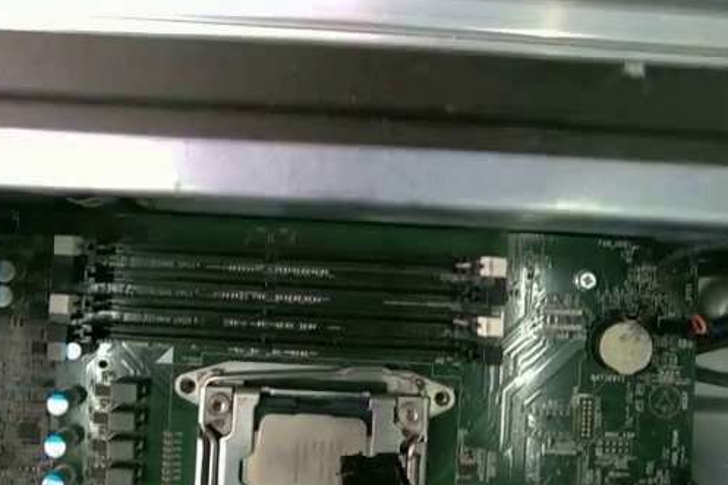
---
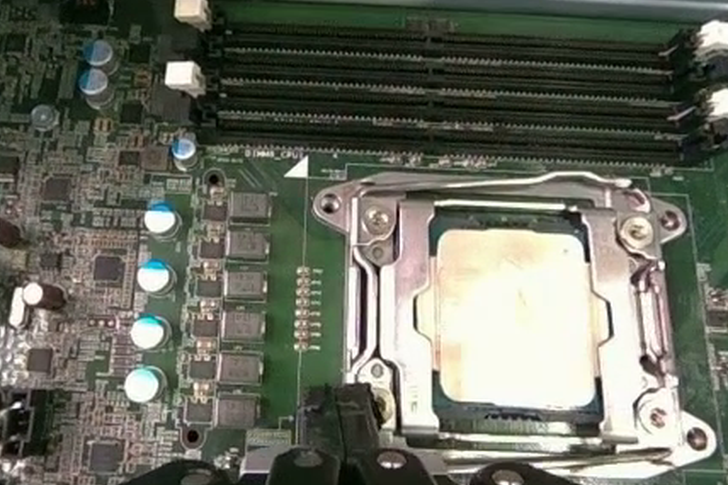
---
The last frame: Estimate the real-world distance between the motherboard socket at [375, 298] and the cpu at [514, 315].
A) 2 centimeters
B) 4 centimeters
B

